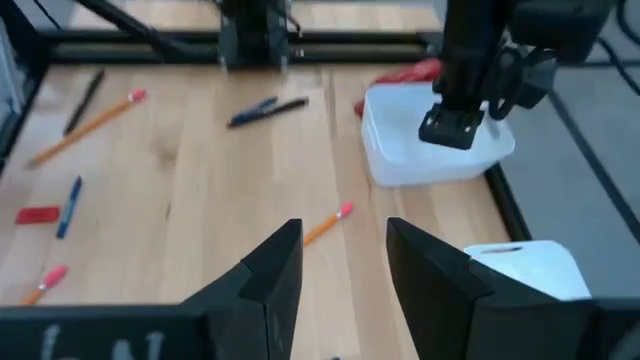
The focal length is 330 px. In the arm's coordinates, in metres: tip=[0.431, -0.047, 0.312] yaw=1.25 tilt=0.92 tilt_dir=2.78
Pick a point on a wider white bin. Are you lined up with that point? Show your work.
Wider white bin: at (418, 169)
Spot straight below the gripper: (312, 339)
Offset right in the picture ≈ 0.139 m
Offset up in the picture ≈ 0.209 m
Picture right, in the arm's axes = (cos(yaw), sin(yaw)) = (cos(1.25), sin(1.25)) = (0.315, 0.949)
Picture up, in the arm's axes = (-sin(yaw), cos(yaw)) = (-0.949, 0.315)
Move = offset right × picture right + offset up × picture up = 0.139 × (0.315, 0.949) + 0.209 × (-0.949, 0.315) = (-0.155, 0.198) m
Target = tip + move = (0.431, -0.047) + (-0.155, 0.198) = (0.276, 0.151) m
Length of the move = √((-0.155)² + 0.198²) = 0.251 m
Lined up (within 0.02 m)? 0.251 ≥ 0.02, so no
